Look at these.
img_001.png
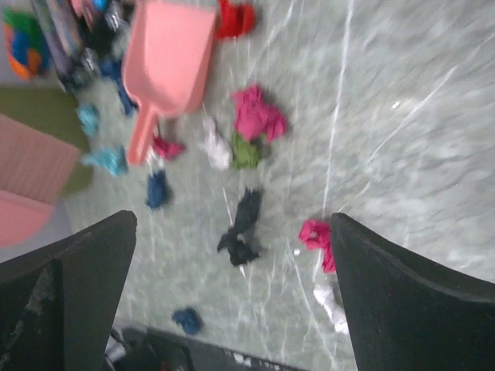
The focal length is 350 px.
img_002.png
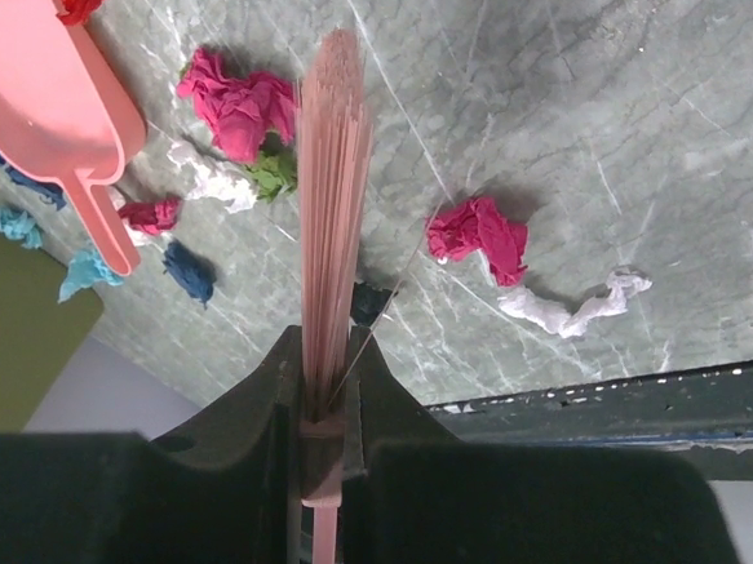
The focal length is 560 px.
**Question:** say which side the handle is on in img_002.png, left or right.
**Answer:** left

